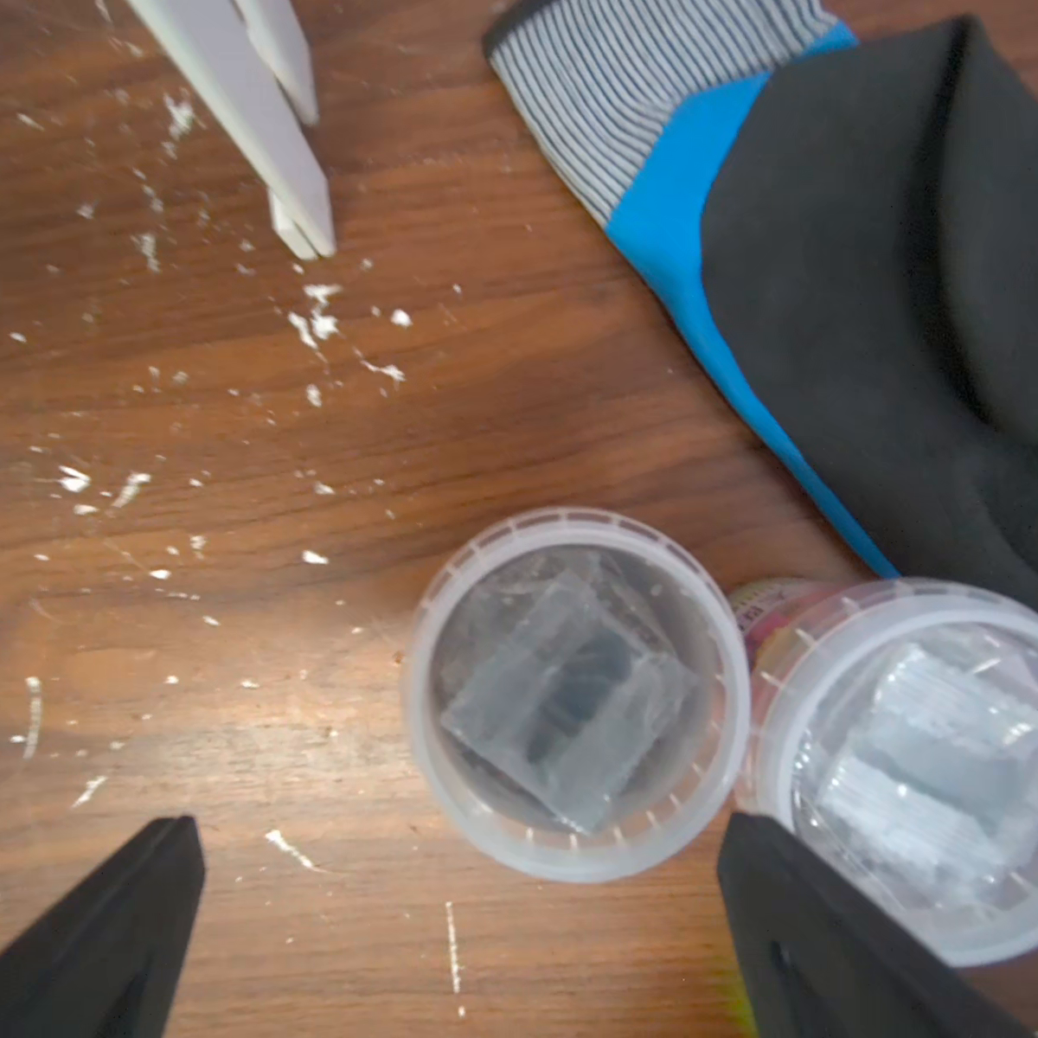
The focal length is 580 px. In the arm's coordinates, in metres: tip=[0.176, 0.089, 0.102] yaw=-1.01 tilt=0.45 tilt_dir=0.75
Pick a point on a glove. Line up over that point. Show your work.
Glove: at (933, 304)
Going straight down, the gripper lands at: (478, 770)
Error right in the image ≈ 0.119 m
Error up in the image ≈ 0.106 m
Image right, in the arm's axes = (cos(yaw), sin(yaw)) = (cos(-1.01), sin(-1.01)) = (0.532, -0.847)
Image up, in the arm's axes = (-sin(yaw), cos(yaw)) = (0.847, 0.532)
Move = error right * image right + error up * image up = 0.119 * (0.532, -0.847) + 0.106 * (0.847, 0.532) = (0.153, -0.044) m
Target = tip + move = (0.176, 0.089) + (0.153, -0.044) = (0.329, 0.045) m
Distance to move = sqrt(0.153^2 + (-0.044)^2) = 0.159 m
Lined up to begin with (within 0.02 m)? 0.159 >= 0.02, so no
